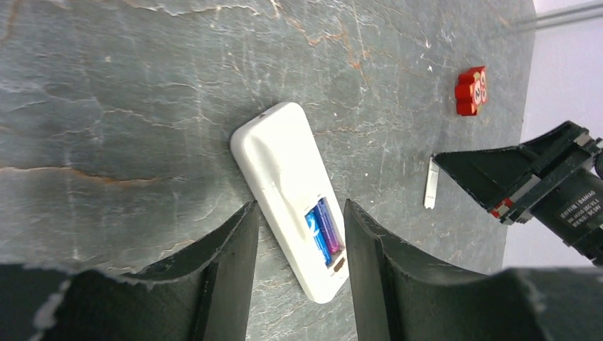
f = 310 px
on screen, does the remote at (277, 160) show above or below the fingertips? above
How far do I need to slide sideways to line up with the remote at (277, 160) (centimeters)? left: 1.3 cm
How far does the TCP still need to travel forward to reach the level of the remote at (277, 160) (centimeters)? 2.8 cm
